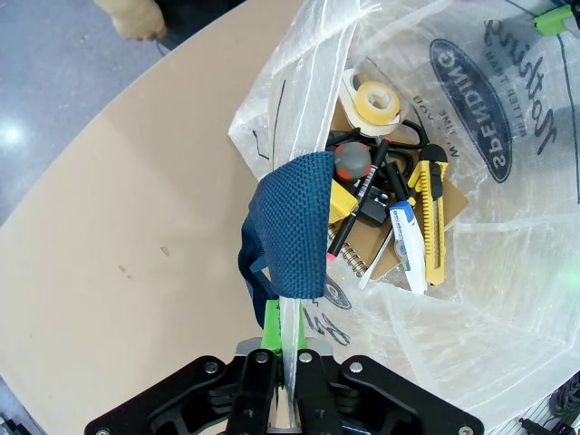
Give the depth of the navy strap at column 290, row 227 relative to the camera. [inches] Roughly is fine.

4 in

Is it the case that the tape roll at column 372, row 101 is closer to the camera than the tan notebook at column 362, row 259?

yes

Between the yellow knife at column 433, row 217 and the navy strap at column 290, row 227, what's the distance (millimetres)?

239 mm

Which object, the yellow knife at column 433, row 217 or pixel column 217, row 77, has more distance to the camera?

pixel column 217, row 77

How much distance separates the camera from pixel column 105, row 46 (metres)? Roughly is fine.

1.17 m

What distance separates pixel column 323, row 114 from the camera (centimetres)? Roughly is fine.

9 cm

